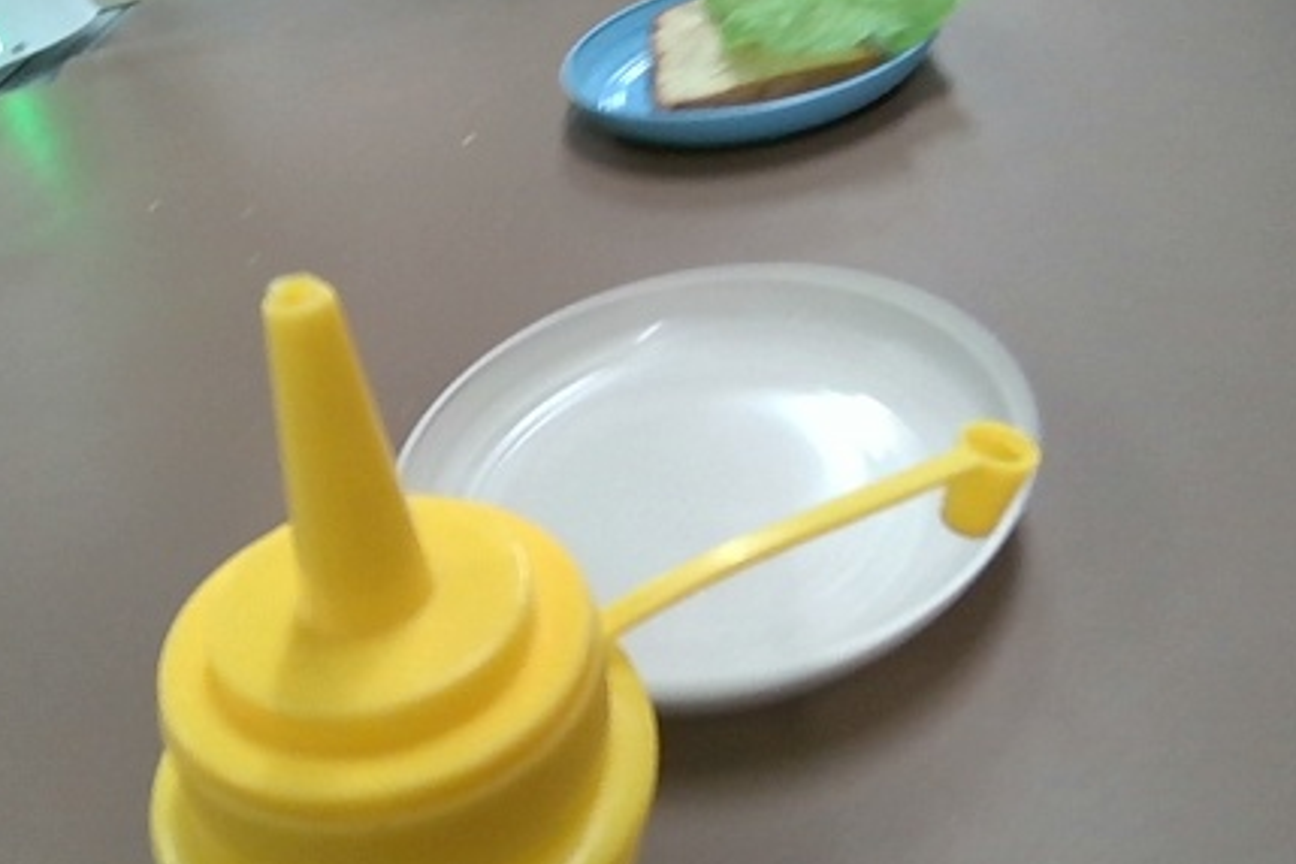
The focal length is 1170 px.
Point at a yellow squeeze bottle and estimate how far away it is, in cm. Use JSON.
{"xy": [403, 789], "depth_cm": 8.9}
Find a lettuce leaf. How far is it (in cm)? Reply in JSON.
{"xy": [777, 13], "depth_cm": 57.2}
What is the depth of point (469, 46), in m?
0.768
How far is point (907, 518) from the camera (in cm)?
34.2
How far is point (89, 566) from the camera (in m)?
0.427
